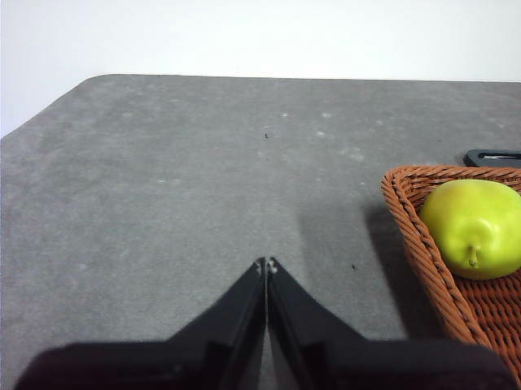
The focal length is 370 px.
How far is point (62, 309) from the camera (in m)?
0.26
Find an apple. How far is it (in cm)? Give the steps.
Location: (470, 215)
Edges: (470, 179), (470, 278)
Size in the image = 278 - 179 = 99 px
Real size: about 6.7 cm
Depth = focal length * real size / size in the image = 370 * 6.7 / 99 = 25.0 cm
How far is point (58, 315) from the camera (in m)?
0.25
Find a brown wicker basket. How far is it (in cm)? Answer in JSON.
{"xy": [491, 327], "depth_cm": 23.8}
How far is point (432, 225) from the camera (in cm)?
25.3
